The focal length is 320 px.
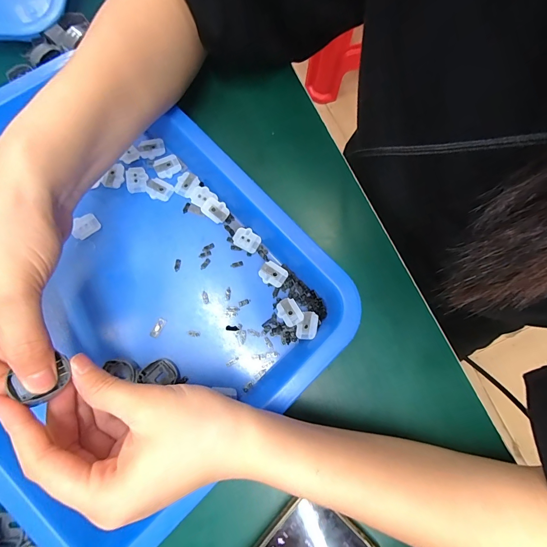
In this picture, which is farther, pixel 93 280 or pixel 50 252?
pixel 93 280

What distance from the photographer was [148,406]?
16.9 centimetres

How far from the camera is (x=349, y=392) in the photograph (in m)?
0.248

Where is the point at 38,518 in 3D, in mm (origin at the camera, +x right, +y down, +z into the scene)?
(-151, 157, 207)

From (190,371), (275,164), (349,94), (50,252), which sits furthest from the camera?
(349,94)

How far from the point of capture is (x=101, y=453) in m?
0.187

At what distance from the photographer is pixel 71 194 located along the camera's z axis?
0.189 meters

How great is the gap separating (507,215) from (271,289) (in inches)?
6.48

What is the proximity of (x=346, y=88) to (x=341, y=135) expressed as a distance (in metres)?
0.151

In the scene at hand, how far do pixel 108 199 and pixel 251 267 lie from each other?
132 mm

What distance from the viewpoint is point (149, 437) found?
6.33 inches

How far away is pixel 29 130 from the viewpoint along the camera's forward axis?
0.539 ft

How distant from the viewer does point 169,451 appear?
159 mm

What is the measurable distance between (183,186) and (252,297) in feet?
0.362

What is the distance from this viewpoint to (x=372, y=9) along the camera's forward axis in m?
0.196

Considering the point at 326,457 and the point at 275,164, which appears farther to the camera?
the point at 275,164

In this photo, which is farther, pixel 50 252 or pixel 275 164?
pixel 275 164

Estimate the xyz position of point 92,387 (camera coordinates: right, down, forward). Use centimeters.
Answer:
(-10.0, 6.3, 17.7)

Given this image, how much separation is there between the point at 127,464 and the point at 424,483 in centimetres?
15.9

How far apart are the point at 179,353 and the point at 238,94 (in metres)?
0.235

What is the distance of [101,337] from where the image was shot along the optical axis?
244 millimetres

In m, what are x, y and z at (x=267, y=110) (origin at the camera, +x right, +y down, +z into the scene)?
(-0.006, -0.149, 0.295)

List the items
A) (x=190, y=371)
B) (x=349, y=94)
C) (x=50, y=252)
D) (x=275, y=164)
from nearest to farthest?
(x=50, y=252), (x=190, y=371), (x=275, y=164), (x=349, y=94)
